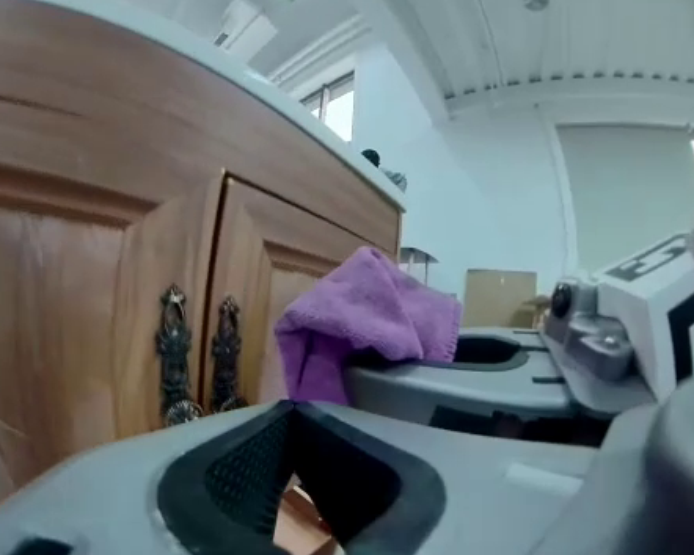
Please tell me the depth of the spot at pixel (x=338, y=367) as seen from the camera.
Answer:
4.5 in.
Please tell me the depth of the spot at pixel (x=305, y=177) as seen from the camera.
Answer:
7.9 in.
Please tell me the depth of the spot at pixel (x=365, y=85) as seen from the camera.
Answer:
123.4 in.
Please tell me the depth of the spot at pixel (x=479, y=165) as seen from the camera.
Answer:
89.3 in.
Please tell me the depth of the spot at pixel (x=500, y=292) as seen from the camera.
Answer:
80.5 in.
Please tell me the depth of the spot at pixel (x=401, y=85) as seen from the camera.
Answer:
110.3 in.
